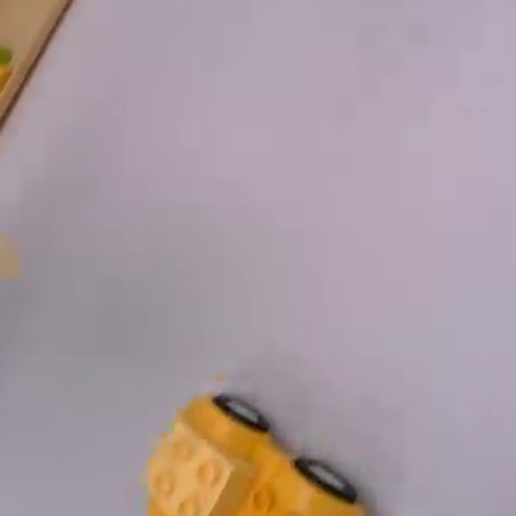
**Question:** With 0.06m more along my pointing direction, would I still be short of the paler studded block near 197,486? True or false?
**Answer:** true

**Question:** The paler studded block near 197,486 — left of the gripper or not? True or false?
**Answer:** true

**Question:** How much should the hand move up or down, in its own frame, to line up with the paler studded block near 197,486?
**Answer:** down: 0.140m

